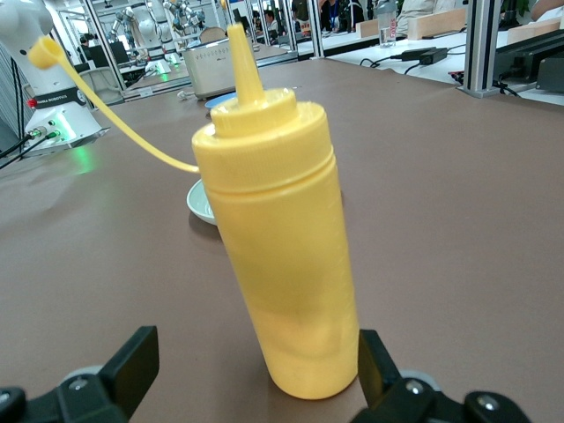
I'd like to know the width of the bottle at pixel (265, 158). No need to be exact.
around 58 millimeters
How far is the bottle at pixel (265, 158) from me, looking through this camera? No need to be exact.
around 129 millimeters
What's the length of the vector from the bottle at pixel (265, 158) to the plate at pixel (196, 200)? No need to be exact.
around 344 millimeters
